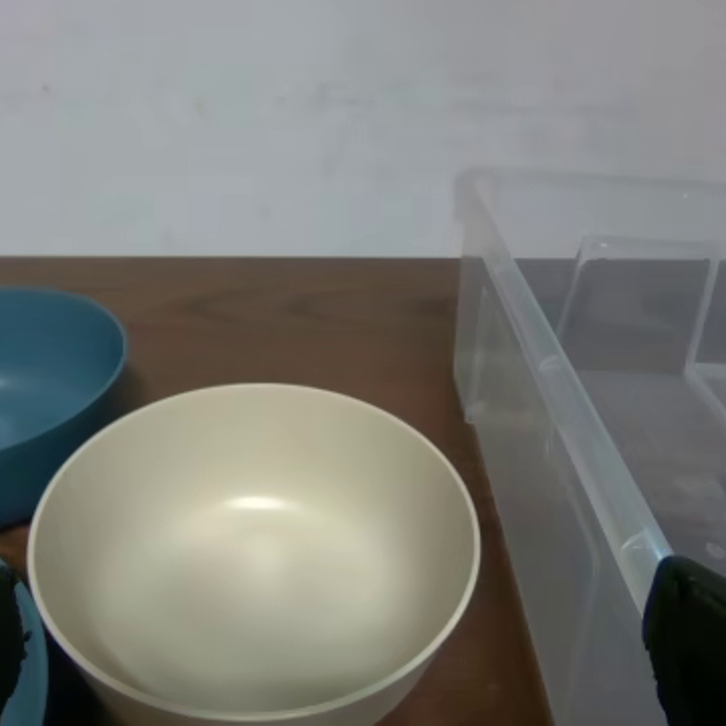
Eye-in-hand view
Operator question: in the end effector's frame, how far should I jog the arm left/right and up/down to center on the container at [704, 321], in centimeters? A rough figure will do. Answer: The in-plane displacement from the gripper axis to the container at [704, 321] amounts to 27 centimeters to the right and 10 centimeters down.
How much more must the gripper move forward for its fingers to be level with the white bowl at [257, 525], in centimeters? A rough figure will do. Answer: The white bowl at [257, 525]: 19 centimeters.
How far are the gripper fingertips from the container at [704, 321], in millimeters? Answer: It's 450 millimeters.
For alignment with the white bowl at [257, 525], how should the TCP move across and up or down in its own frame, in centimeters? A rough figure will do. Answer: Move the gripper 3 centimeters to the left and 15 centimeters down.
